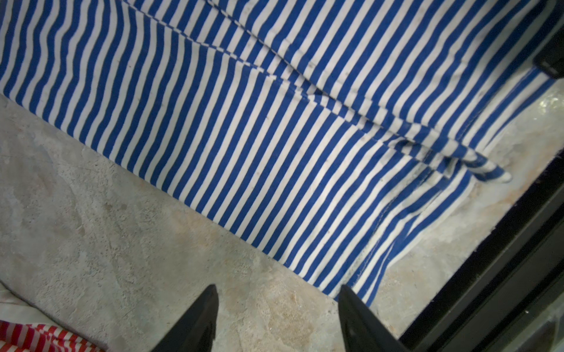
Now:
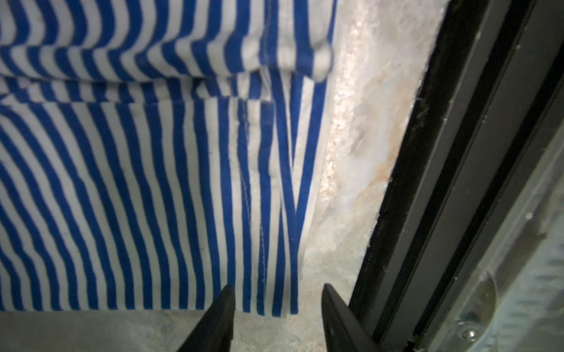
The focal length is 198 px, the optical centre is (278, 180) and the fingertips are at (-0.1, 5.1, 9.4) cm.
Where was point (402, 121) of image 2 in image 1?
[541, 166]
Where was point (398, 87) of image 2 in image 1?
[548, 143]
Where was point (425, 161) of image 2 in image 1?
[540, 207]
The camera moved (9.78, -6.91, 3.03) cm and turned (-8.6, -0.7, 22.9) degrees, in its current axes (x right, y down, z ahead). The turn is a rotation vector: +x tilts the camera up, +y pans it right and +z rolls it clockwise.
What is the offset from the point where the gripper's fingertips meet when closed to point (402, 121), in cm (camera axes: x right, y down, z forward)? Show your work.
Same point in image 1: (541, 166)
Lens distortion: small
Without the rotation = (541, 166) rotated by (8.6, 0.7, -22.9) degrees = (531, 24)
Parallax in x = 531 - 402 = 129 px
Pixels from centre = 531 - 278 = 253 px
Depth = (focal length × move right - pixels from centre × move ahead) / parallax = (198 × 9.78 - 253 × 3.03) / 129 = (1936.44 - 766.59) / 129 = 1169.85 / 129 = 9.1 cm
Right of the camera ≈ 5.7 cm
Down from the camera ≈ -2.5 cm
From the fingertips = (right, down, depth) - fingertips = (5.7, -2.5, 9.1) - (-0.1, 5.1, 9.4) = (5.8, -7.6, -0.3) cm
Between the fingers? no
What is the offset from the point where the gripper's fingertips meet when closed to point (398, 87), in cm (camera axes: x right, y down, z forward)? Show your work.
Same point in image 1: (548, 143)
Lens distortion: small
Without the rotation = (548, 143) rotated by (8.6, 0.7, -22.9) degrees = (533, -5)
Parallax in x = 533 - 398 = 135 px
Pixels from centre = 533 - 278 = 255 px
Depth = (focal length × move right - pixels from centre × move ahead) / parallax = (198 × 9.78 - 255 × 3.03) / 135 = (1936.44 - 772.65) / 135 = 1163.79 / 135 = 8.6 cm
Right of the camera ≈ 5.3 cm
Down from the camera ≈ -3.8 cm
From the fingertips = (right, down, depth) - fingertips = (5.3, -3.8, 8.6) - (-0.1, 5.1, 9.4) = (5.4, -8.9, -0.8) cm
Between the fingers? no
